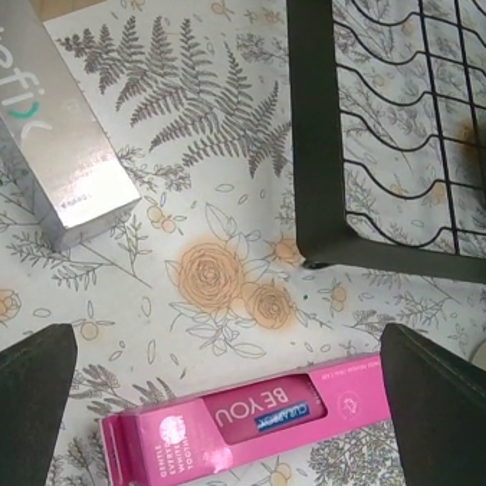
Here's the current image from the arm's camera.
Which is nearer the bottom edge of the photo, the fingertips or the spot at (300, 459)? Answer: The spot at (300, 459).
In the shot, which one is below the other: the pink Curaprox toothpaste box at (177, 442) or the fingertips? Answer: The pink Curaprox toothpaste box at (177, 442).
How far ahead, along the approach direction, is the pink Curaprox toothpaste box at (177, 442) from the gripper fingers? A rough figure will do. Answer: Roughly 25 millimeters.
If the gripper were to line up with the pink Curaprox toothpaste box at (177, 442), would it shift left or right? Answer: Left.
